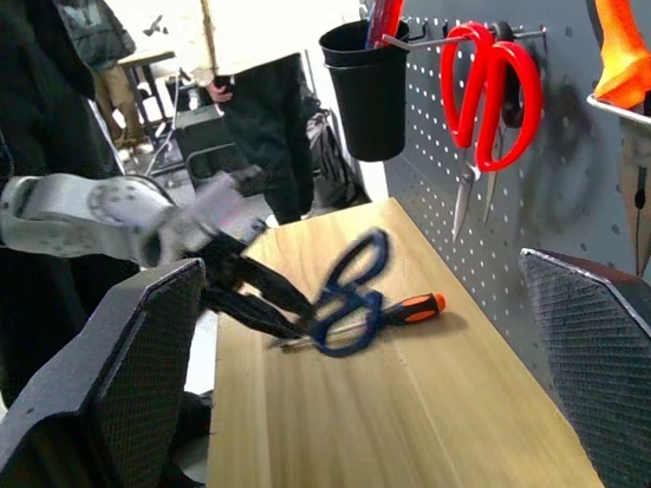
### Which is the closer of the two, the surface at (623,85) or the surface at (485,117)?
The surface at (623,85).

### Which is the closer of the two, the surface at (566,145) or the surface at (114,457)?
The surface at (114,457).

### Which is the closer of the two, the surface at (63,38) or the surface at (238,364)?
The surface at (238,364).

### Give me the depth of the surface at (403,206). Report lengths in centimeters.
73.1 cm.

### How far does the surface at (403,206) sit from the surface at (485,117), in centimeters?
45.3 cm.

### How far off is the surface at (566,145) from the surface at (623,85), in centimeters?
11.3 cm.

